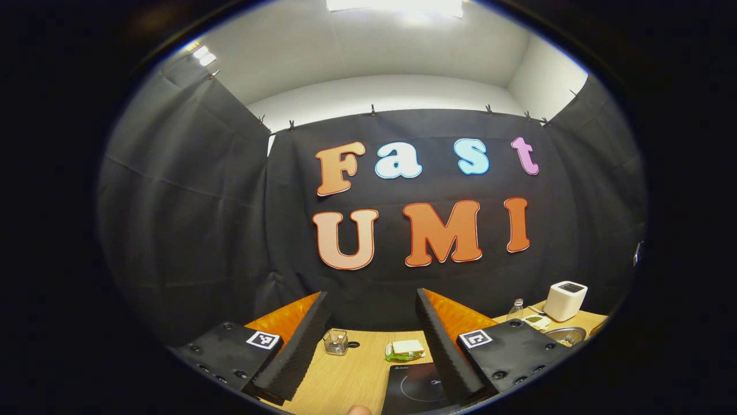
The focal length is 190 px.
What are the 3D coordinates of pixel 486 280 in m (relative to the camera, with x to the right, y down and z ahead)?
(0.561, 0.380, 0.681)

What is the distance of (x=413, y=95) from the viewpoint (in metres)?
1.956

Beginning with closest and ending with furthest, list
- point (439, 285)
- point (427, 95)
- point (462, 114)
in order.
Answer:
point (439, 285)
point (462, 114)
point (427, 95)

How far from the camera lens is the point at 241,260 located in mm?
680

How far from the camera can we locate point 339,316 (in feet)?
2.561

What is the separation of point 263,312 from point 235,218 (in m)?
0.530

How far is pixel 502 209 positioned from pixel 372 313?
858 mm

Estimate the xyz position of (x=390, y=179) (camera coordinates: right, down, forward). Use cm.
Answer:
(11.0, -17.8, 92.1)

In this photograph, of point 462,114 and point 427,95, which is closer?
point 462,114

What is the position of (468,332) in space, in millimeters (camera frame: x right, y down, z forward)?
(54, 75, 67)

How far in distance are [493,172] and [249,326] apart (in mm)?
1069

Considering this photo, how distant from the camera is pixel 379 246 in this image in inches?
32.62

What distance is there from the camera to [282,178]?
1.071 meters

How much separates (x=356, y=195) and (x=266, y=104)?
3.005 m

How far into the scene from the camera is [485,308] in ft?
2.115

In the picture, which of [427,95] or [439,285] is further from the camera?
[427,95]

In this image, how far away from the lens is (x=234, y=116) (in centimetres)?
69.8

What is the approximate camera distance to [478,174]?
31.88 inches

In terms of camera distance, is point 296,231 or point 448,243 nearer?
point 448,243

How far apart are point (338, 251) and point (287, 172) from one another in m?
0.665

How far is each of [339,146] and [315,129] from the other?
0.320 metres

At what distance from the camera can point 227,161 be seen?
2.263ft

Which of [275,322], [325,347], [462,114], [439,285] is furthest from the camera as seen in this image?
[462,114]
